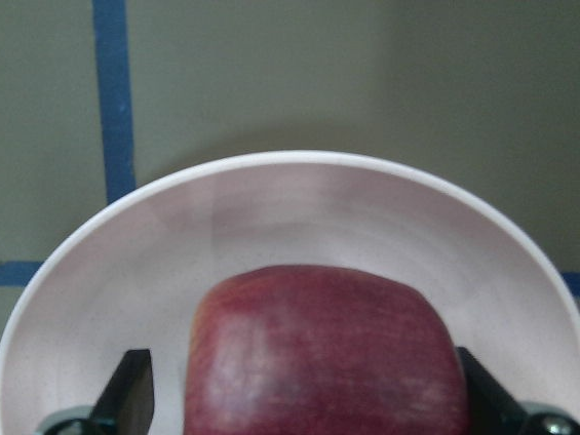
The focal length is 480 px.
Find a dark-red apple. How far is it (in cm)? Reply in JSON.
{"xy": [325, 385], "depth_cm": 9.8}
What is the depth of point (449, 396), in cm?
10.2
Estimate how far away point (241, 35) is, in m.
0.141
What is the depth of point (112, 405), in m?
0.112
